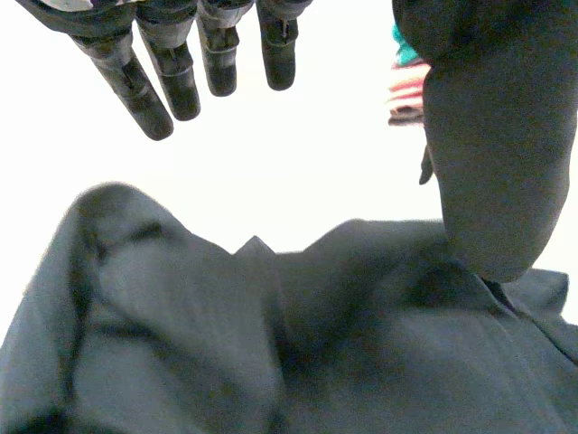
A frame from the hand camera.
Tell me the distance between the spot at column 204, row 171 and the spot at column 247, row 75. Report lengths in millimetres. Number only. -> 225
Check: the spot at column 204, row 171 nearer than 1700 mm to camera? (Y/N) -> Y
Assess if the spot at column 351, row 136 is at a larger distance from the camera than the spot at column 28, row 99. (Y/N) -> Y
How far from the camera would you say the spot at column 37, row 64 is in millimetres? Number only. -> 556
distance camera the spot at column 183, row 136
Report lengths in millimetres. Number only. -> 706
